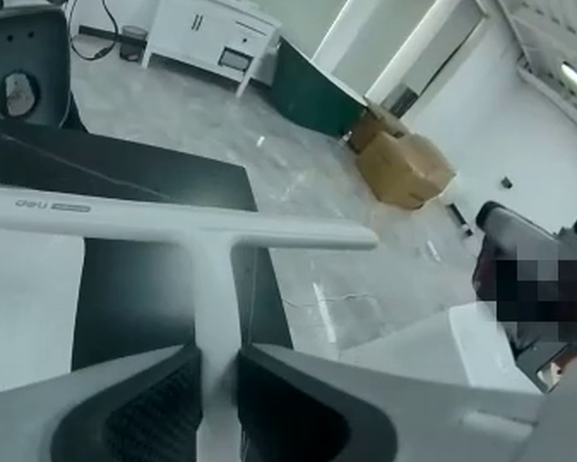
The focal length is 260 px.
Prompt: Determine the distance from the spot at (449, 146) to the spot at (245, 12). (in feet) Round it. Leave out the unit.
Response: 14

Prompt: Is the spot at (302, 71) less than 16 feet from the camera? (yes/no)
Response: yes

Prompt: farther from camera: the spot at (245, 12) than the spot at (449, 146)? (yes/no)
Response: no

